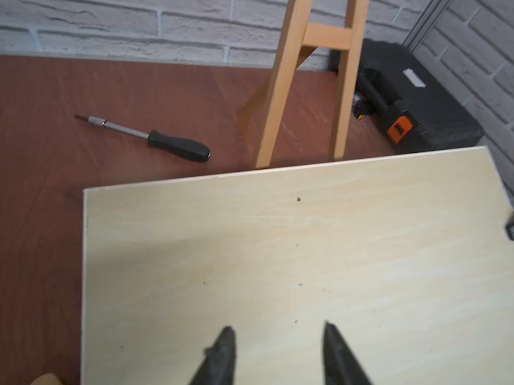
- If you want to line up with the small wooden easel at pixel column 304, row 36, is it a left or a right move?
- Right
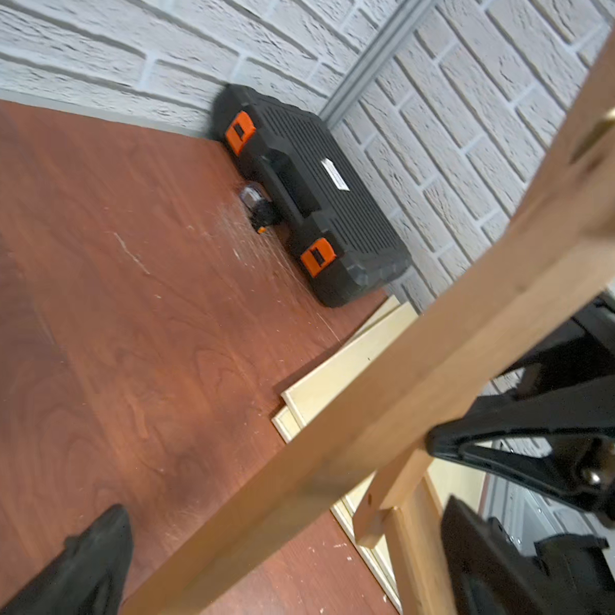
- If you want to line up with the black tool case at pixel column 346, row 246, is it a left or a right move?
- Right
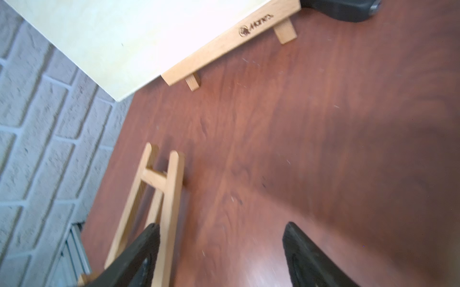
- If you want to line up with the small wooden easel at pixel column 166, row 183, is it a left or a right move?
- Left
